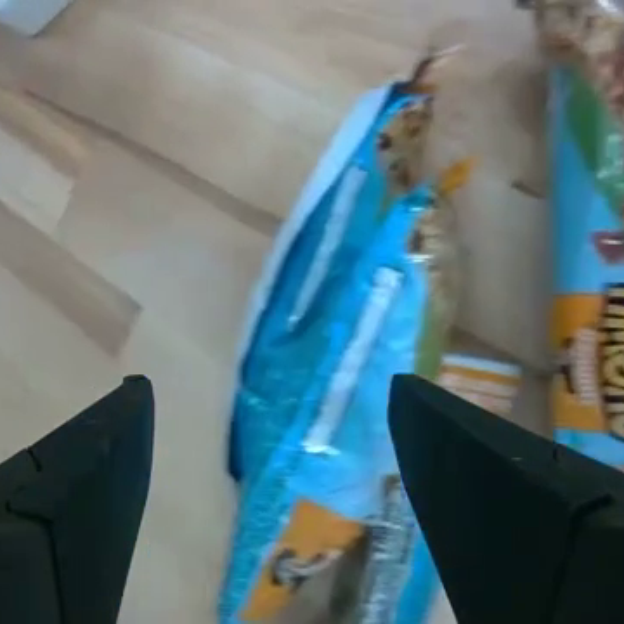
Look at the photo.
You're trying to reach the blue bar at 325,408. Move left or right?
My answer: right.

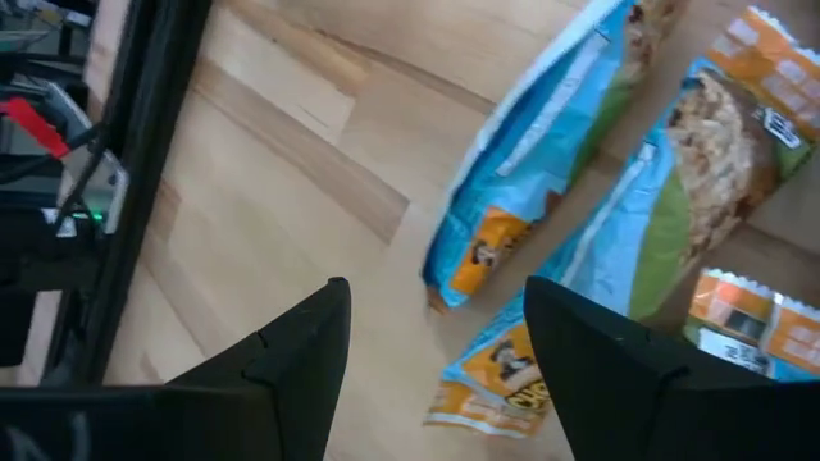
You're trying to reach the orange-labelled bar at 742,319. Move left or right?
My answer: right.

